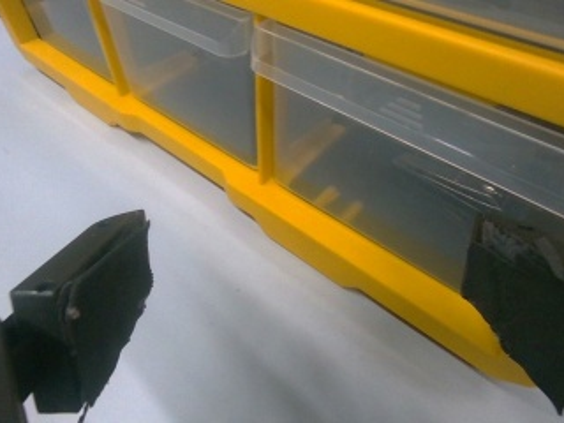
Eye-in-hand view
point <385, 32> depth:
10.2 cm.
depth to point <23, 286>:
6.1 cm.
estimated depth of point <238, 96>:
16.7 cm.
